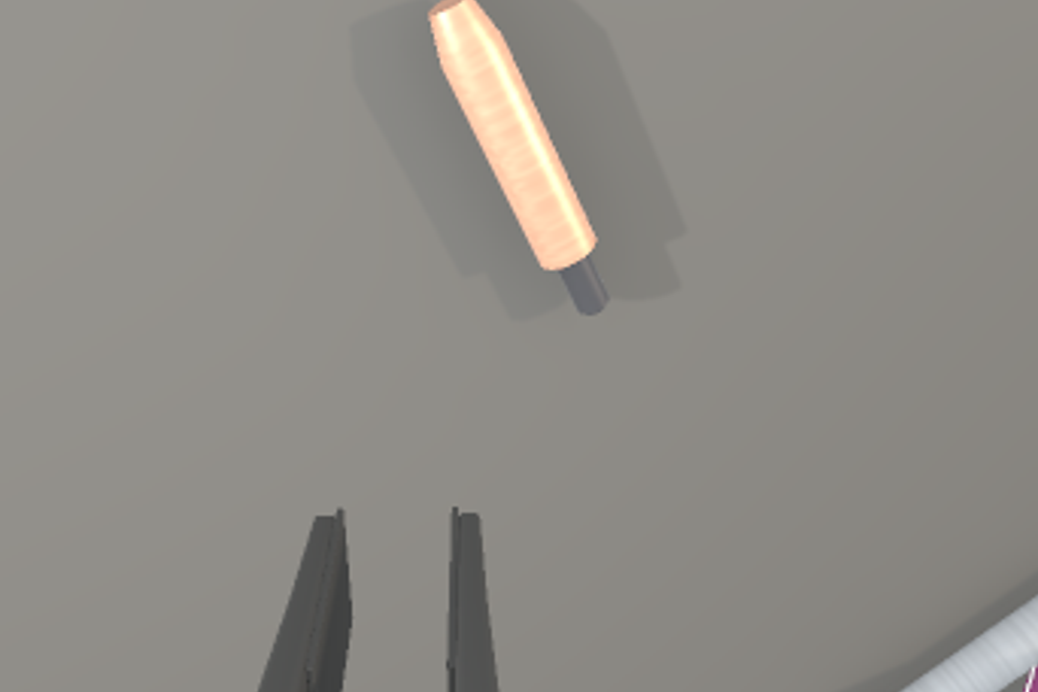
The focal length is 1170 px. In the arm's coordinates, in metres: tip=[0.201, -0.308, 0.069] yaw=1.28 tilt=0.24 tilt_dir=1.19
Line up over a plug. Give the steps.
Plug: pixel (517, 147)
Where the gripper would land: (328, 346)
Error right in the image ≈ 0.028 m
Error up in the image ≈ 0.031 m
Image right, in the arm's axes = (cos(yaw), sin(yaw)) = (cos(1.28), sin(1.28)) = (0.287, 0.958)
Image up, in the arm's axes = (-sin(yaw), cos(yaw)) = (-0.958, 0.287)
Move = error right · image right + error up · image up = 0.028 · (0.287, 0.958) + 0.031 · (-0.958, 0.287) = (-0.022, 0.036) m
Target = tip + move = (0.201, -0.308) + (-0.022, 0.036) = (0.179, -0.272) m
Length of the move = √((-0.022)² + 0.036²) = 0.042 m
Lined up already (within 0.02 m)? 0.042 ≥ 0.02, so no
